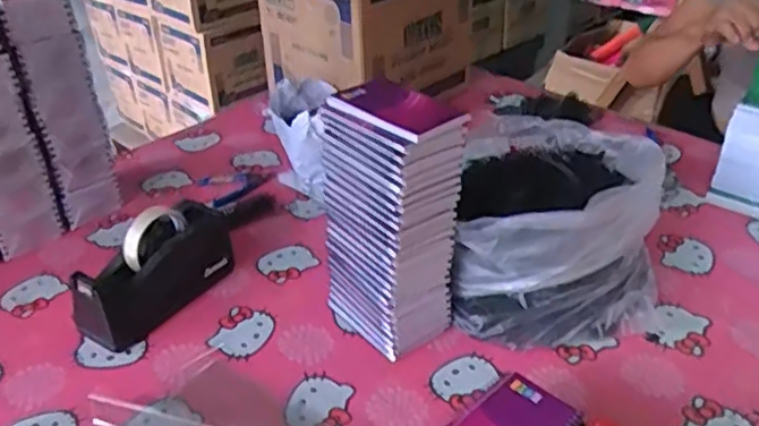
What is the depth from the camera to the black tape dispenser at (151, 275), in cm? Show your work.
Edge pixels: (77, 328), (226, 215)
Real size across the view ≈ 23.1 cm
Size in the image = √((226 − 77)² + (328 − 215)²) = 187 px
Focal length ≈ 690 px
Distance from the camera = focal length × real size / size in the image = 690 × 23.1 / 187 = 85.2 cm
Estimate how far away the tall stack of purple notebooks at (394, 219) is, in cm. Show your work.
Edge pixels: (408, 89), (385, 357)
Real size across the view ≈ 30.8 cm
Size in the image = √((408 − 385)² + (357 − 89)²) = 269 px
Distance from the camera = focal length × real size / size in the image = 690 × 30.8 / 269 = 79.0 cm
